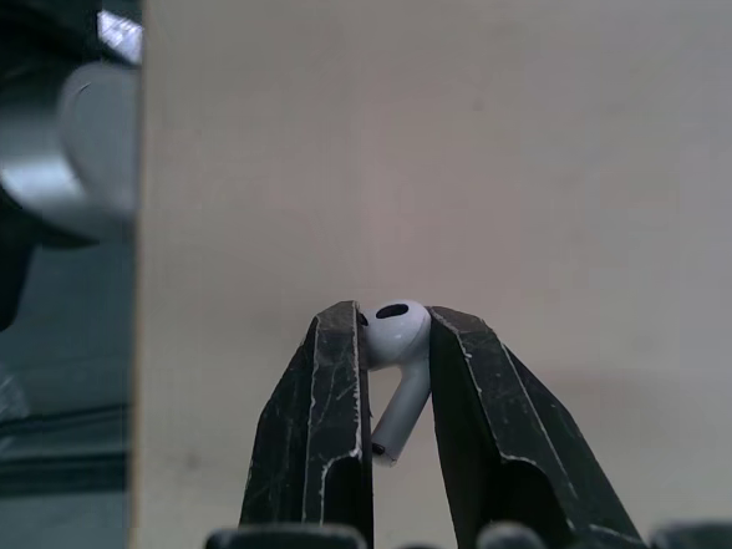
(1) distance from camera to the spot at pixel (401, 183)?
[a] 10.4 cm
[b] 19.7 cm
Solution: [a]
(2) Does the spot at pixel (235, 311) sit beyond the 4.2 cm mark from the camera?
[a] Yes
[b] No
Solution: [a]
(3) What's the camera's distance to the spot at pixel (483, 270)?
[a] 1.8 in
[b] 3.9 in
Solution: [b]
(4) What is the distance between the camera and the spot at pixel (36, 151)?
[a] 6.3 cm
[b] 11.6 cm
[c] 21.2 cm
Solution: [c]
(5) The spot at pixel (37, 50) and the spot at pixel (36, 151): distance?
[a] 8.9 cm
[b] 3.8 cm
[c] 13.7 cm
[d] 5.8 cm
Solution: [d]
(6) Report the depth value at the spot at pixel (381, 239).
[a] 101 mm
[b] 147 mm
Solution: [a]
